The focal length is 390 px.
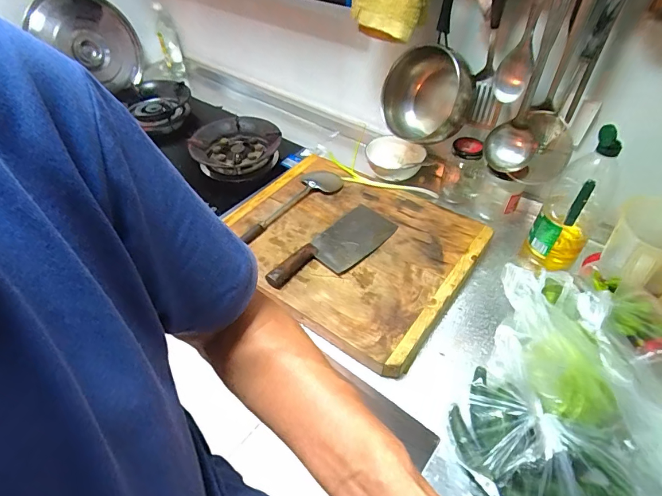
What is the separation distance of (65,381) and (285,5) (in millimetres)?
1077

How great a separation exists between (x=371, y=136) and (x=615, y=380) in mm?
825

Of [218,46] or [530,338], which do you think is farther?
[218,46]

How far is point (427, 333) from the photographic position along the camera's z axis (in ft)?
2.26

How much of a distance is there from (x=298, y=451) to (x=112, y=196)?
0.752 feet

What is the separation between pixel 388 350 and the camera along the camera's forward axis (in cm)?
64.7

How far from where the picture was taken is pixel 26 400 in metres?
0.17

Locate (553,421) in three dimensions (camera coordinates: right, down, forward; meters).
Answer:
(0.285, 0.224, 0.507)

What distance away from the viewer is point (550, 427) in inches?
19.66

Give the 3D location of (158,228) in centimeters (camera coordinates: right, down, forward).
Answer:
(-11.4, -1.3, 26.0)

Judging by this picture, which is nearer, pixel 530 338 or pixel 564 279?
pixel 564 279

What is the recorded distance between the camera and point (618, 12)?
58.3 centimetres

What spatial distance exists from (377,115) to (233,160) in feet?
1.31

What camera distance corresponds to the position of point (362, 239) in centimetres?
82.0

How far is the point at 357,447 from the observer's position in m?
0.28

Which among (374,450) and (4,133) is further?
(374,450)

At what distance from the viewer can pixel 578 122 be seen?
2.353 ft

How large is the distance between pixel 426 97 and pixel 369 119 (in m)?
0.20

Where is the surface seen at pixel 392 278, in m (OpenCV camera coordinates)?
(0.117, 0.059, 0.756)

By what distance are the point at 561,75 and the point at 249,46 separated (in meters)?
0.92

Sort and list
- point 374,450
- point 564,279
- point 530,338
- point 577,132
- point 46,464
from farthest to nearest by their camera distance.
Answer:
point 577,132 → point 530,338 → point 564,279 → point 374,450 → point 46,464

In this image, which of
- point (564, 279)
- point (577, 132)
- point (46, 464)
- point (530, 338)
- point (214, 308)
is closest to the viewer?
point (46, 464)

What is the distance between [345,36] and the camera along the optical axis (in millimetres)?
895
